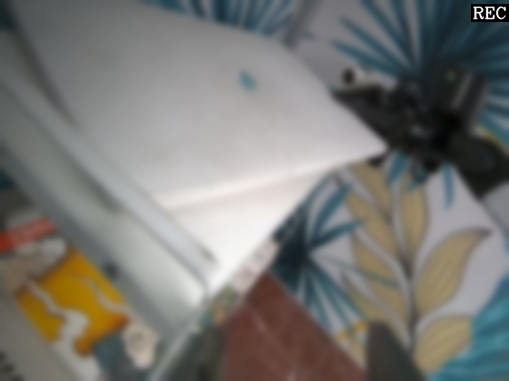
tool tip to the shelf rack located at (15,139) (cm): 14.7
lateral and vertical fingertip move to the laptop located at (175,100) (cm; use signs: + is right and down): [-7.4, -1.1]
